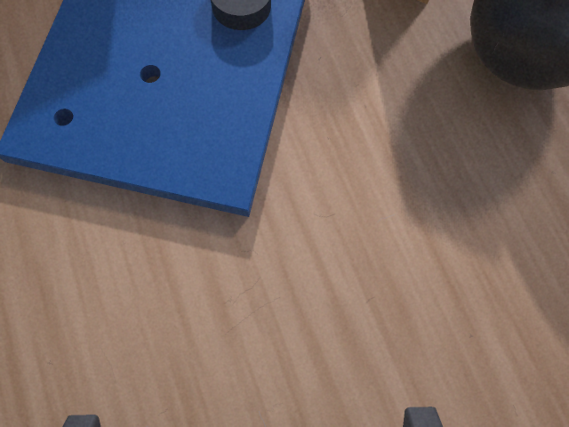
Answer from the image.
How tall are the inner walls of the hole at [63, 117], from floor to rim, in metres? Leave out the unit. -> 0.008
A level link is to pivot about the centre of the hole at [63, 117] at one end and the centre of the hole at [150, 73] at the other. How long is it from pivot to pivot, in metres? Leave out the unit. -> 0.044
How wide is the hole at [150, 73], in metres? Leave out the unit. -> 0.010
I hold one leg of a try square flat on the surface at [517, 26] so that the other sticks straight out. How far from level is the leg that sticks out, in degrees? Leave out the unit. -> 25
